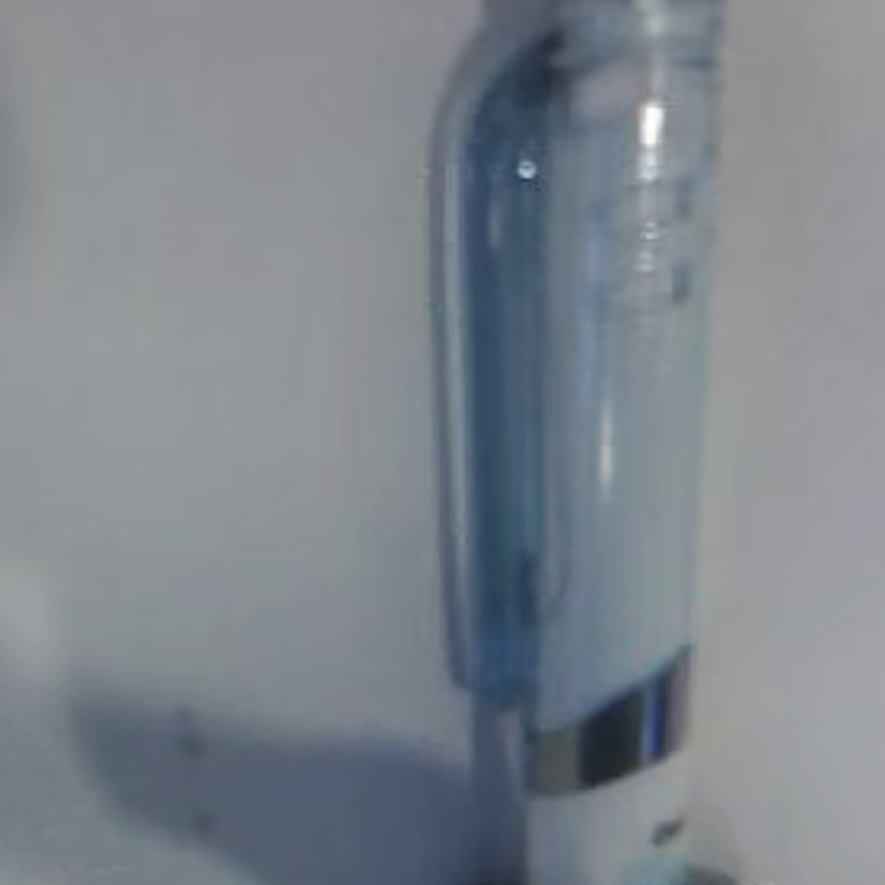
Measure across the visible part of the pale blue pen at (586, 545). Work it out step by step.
Real span ≈ 1.7 cm
Edge pixels: (452, 541), (694, 549)
Apparent span = √((694 − 452)² + (549 − 541)²) = 242 px
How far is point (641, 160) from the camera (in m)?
0.10
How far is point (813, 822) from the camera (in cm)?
11.5
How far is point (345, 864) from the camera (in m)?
0.12
